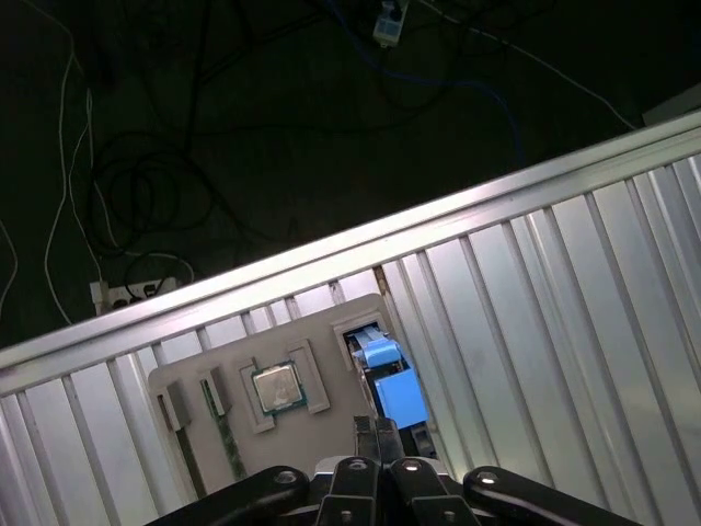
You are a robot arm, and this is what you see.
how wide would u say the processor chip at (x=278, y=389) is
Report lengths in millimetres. 34 mm
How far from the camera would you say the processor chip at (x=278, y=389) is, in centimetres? 34.7 cm
